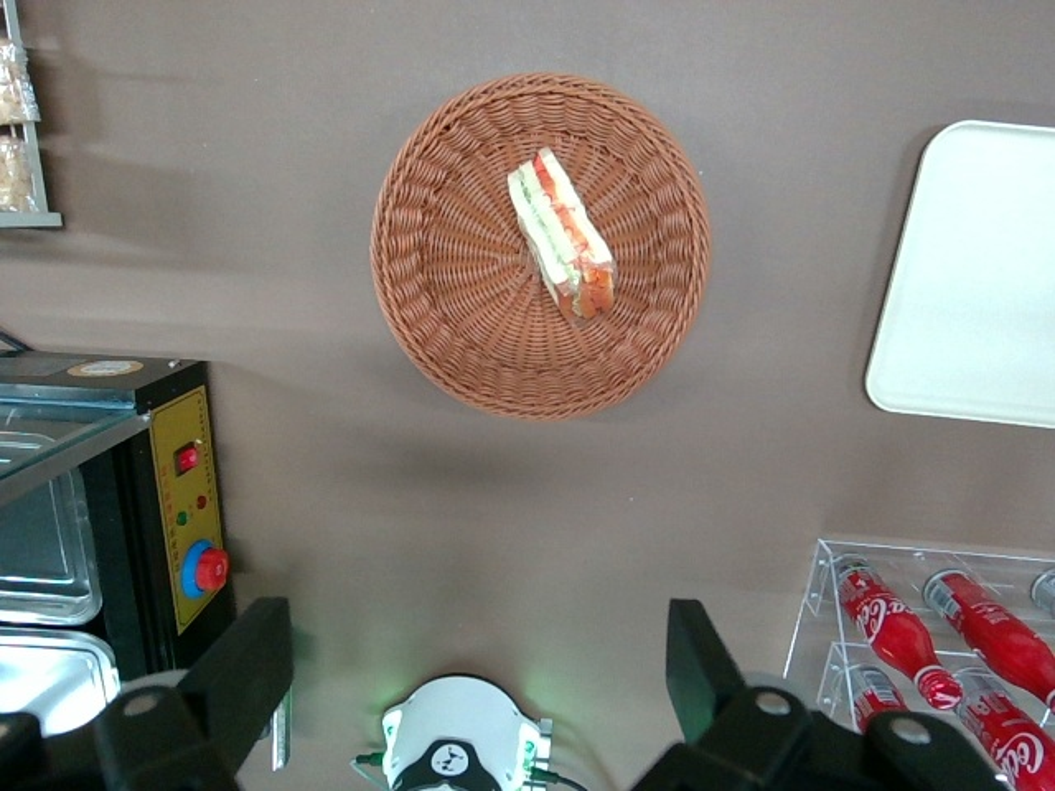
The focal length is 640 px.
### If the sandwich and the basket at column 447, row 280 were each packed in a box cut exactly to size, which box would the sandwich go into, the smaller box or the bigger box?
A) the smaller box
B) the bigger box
A

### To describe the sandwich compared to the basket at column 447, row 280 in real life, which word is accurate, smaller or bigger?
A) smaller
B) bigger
A

